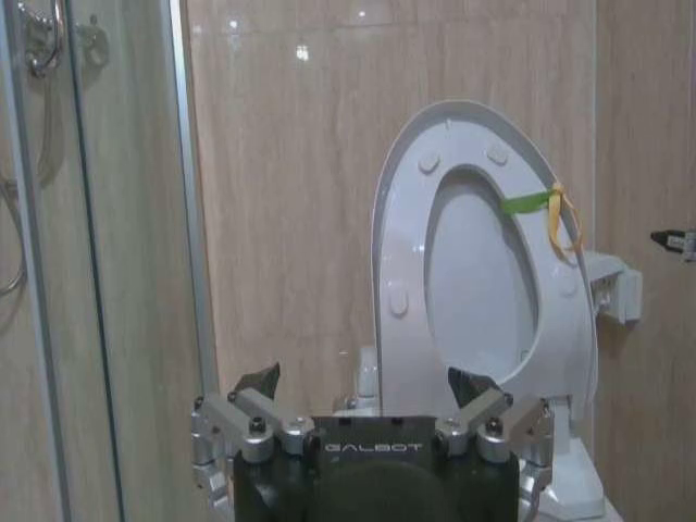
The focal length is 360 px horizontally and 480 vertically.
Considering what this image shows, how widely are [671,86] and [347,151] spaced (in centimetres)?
72.5

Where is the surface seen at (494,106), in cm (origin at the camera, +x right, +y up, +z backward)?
(37.6, 32.2, -93.8)

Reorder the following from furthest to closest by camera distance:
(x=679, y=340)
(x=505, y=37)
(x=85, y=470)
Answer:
1. (x=505, y=37)
2. (x=679, y=340)
3. (x=85, y=470)

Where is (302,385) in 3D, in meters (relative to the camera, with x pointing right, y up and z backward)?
(-0.136, -0.242, -0.969)

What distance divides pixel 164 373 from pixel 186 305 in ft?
0.439

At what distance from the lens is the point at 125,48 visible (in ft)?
2.828

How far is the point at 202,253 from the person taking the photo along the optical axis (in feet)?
3.017

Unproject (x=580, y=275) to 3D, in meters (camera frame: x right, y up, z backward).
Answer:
(0.392, -0.010, -0.608)

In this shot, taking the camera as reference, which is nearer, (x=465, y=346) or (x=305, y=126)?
(x=465, y=346)

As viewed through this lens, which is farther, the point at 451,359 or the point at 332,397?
the point at 332,397

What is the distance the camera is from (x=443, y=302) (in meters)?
0.669

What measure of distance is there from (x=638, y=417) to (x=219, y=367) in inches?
42.84

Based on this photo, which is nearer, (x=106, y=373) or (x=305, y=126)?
(x=106, y=373)

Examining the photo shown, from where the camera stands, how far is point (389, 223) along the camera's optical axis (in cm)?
63.0

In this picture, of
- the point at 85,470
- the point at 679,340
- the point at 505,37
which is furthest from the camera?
the point at 505,37

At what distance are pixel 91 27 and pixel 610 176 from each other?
4.281 ft

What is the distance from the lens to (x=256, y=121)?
92.9 cm

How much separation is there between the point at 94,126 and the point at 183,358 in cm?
44.9

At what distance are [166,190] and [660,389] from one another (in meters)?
1.230

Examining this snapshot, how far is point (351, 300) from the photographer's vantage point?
959 mm

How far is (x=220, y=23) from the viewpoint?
36.16 inches

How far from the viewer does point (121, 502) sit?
58.8 centimetres

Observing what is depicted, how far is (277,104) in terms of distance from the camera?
3.042 ft
